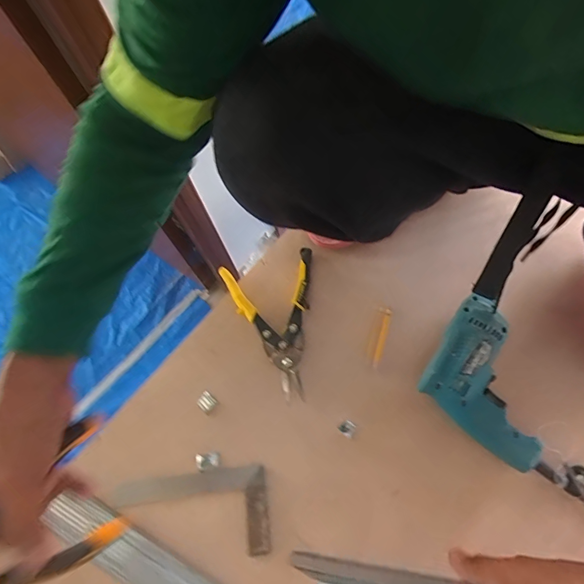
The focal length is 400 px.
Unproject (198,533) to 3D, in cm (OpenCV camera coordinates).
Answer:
(-11.6, 30.5, 51.9)

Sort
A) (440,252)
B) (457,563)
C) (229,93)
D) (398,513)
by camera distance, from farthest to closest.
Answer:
1. (440,252)
2. (398,513)
3. (457,563)
4. (229,93)

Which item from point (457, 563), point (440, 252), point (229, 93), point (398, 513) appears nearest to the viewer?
point (229, 93)

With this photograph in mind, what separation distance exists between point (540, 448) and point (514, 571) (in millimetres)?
249

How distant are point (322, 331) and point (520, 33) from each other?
0.436 metres

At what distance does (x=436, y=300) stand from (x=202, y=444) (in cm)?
39.9

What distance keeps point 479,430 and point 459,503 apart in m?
0.099

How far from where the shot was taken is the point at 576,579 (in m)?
0.258

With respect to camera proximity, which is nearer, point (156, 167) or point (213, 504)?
point (156, 167)

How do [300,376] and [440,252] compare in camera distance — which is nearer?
[300,376]

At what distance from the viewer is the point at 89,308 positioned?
14.29 inches

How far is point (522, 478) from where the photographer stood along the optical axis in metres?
0.505

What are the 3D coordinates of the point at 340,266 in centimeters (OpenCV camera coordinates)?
(7.8, -4.0, 62.6)

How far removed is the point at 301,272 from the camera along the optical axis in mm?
629

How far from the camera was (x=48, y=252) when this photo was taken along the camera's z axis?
0.352 metres

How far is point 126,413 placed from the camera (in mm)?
580

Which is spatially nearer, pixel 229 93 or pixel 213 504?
pixel 229 93

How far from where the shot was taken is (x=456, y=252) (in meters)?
0.631

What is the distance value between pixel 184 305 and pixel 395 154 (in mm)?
1195

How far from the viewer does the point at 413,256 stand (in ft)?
2.075

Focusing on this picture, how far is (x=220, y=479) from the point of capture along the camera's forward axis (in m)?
0.538

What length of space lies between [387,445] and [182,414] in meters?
0.289

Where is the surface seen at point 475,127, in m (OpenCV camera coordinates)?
(0.155, -0.138, 0.326)
